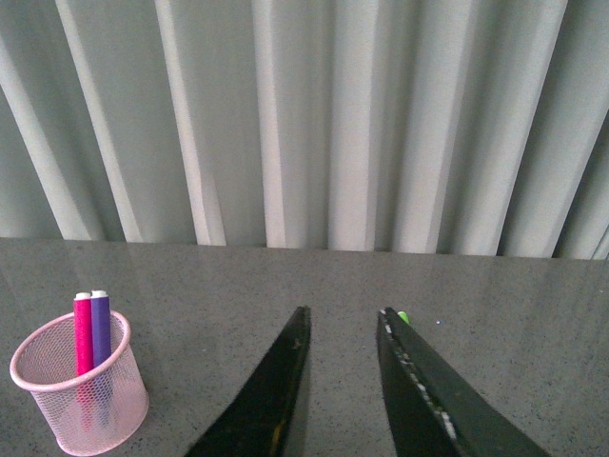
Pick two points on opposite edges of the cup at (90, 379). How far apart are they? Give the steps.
Actual span ≈ 12.7 cm
Endpoints: (50, 322), (129, 435)
Apparent span = √((129 − 50)² + (435 − 322)²) = 138 px
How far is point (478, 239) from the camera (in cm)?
62.6
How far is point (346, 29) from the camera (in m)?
0.490
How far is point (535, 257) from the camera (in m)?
0.623
